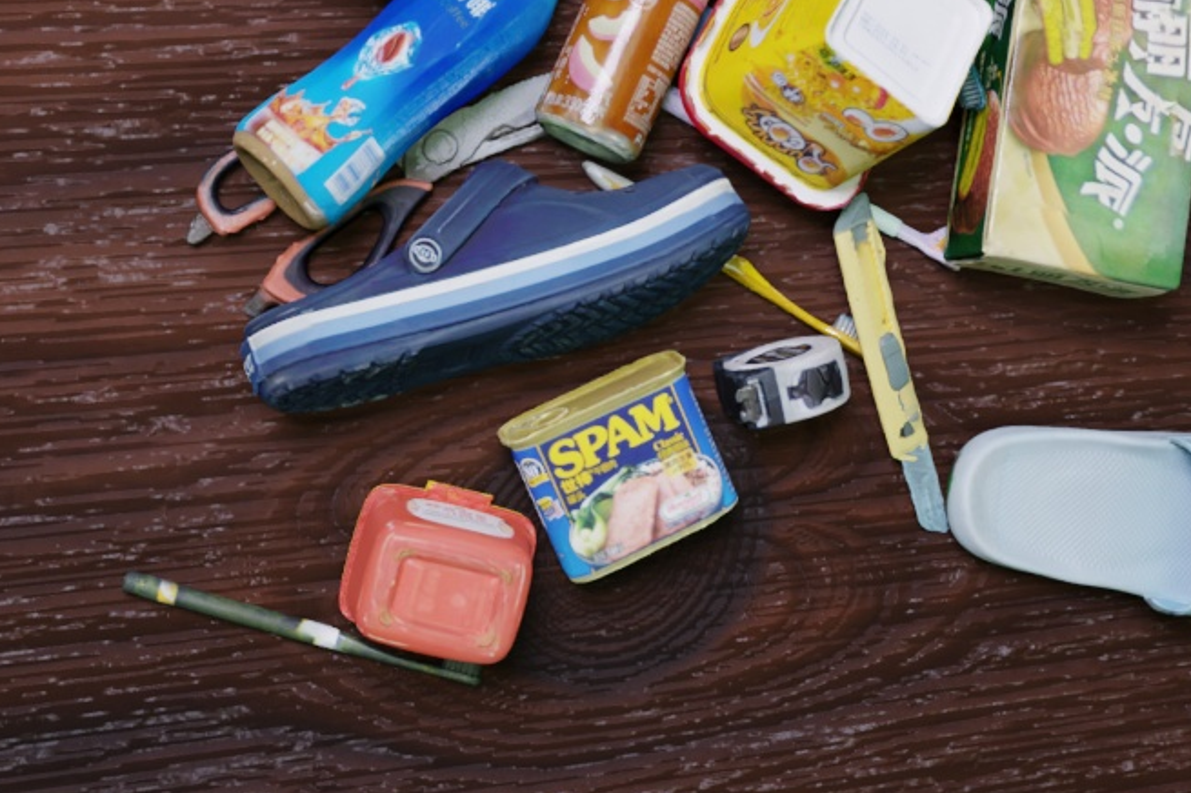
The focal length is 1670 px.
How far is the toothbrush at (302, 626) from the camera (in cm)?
84.7
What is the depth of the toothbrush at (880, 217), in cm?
89.6
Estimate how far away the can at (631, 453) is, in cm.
85.9
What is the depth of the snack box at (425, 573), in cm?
82.7
